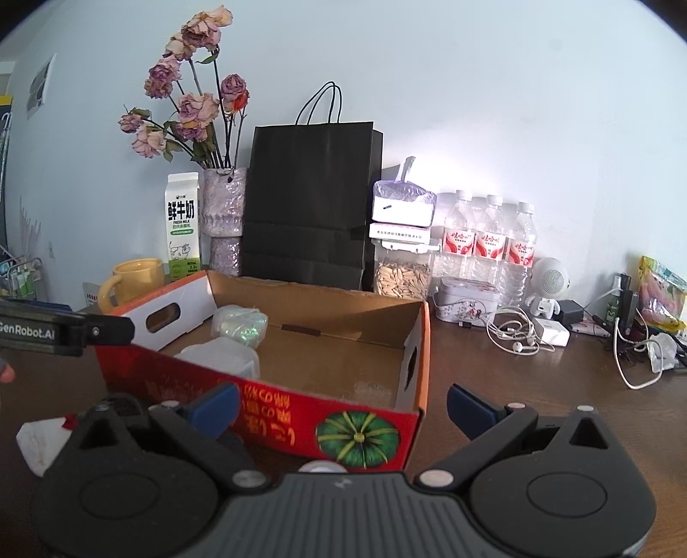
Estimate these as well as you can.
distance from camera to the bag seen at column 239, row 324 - 347 mm
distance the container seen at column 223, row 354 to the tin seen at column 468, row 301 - 398 mm
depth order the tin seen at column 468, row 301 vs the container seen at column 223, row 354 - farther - the tin
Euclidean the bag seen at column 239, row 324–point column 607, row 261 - 730 mm
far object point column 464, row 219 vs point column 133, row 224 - point column 133, row 224
